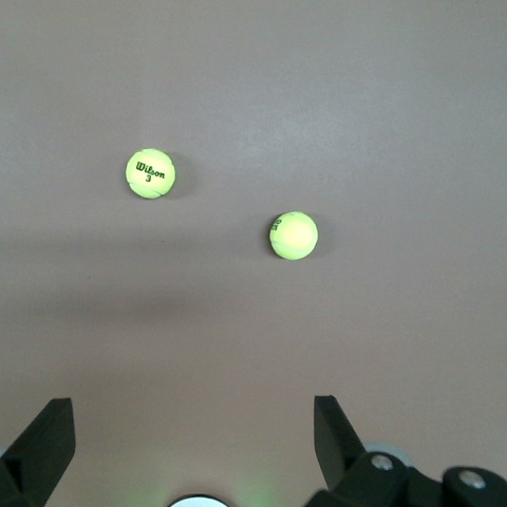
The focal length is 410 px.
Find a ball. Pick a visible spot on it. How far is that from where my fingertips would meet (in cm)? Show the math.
Where the fingertips would meet: pixel (194, 403), depth ≈ 16.4 cm
Ball: pixel (149, 173), depth ≈ 55.3 cm
Ahead = object depth - fingertip depth = 55.3 - 16.4 = 38.9 cm
Right of the fingertips ≈ -8.6 cm
Down from the fingertips ≈ -17.0 cm
Distance = √(ahead² + right² + down²) = √(38.9² + (-8.6)² + (-17.0)²) = 43.3 cm
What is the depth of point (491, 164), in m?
0.609
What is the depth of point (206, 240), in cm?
63.2
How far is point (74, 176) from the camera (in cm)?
61.4
